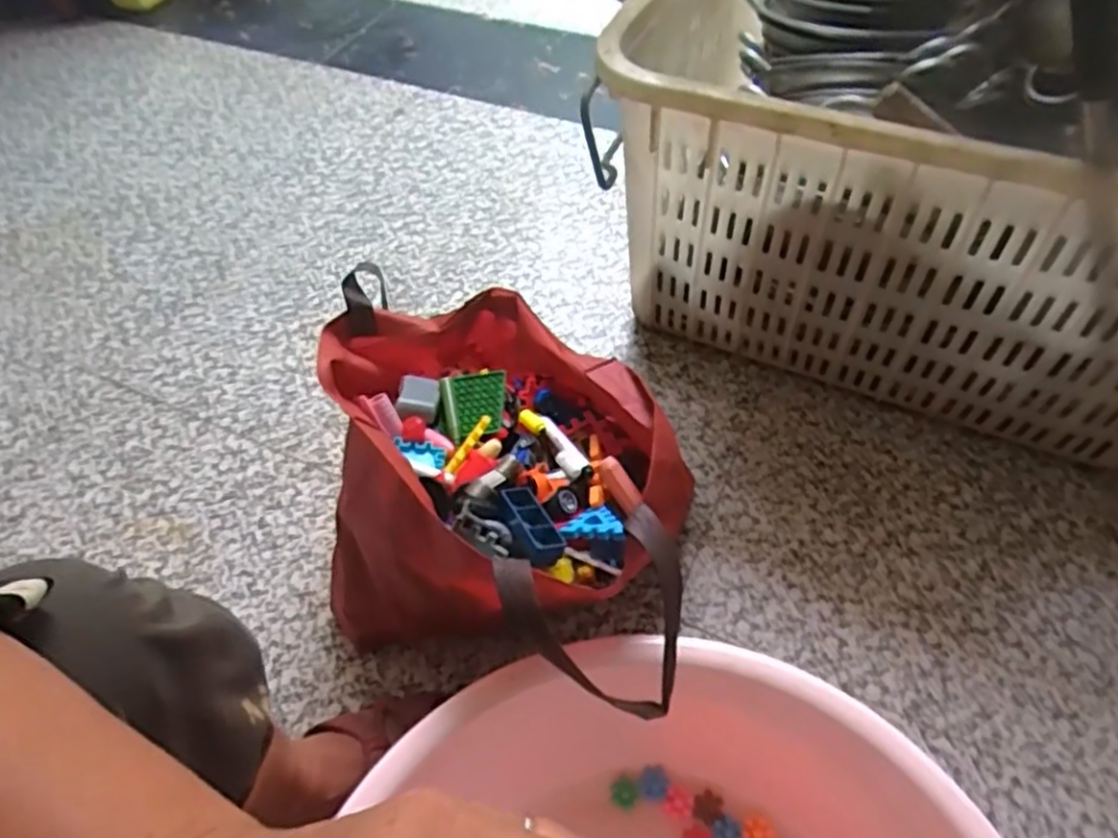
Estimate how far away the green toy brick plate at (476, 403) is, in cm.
66.7
